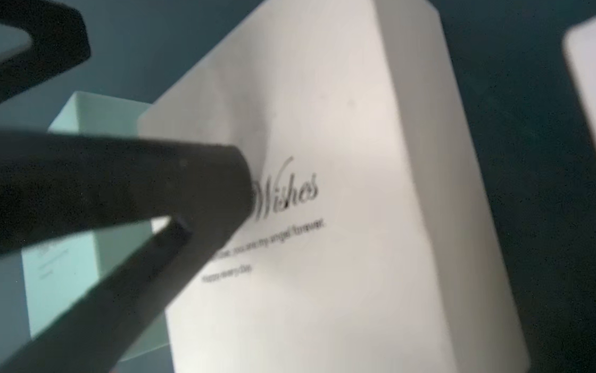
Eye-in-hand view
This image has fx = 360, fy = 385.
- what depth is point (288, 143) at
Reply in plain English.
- Relative to the camera, point (288, 143) sits at a depth of 2.9 inches.
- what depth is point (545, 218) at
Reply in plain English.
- Relative to the camera, point (545, 218) sits at a depth of 2.9 inches.
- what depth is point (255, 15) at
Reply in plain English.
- Relative to the camera, point (255, 15) sits at a depth of 3.2 inches.
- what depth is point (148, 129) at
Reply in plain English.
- Relative to the camera, point (148, 129) sits at a depth of 4.3 inches.
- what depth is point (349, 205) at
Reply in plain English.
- Relative to the camera, point (349, 205) sits at a depth of 2.4 inches.
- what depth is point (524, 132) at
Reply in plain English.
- Relative to the camera, point (524, 132) sits at a depth of 3.0 inches.
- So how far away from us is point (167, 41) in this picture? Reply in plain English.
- The distance between the lens and point (167, 41) is 7.0 inches.
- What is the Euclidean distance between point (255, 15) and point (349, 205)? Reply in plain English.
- Point (255, 15) and point (349, 205) sit about 1.8 inches from each other.
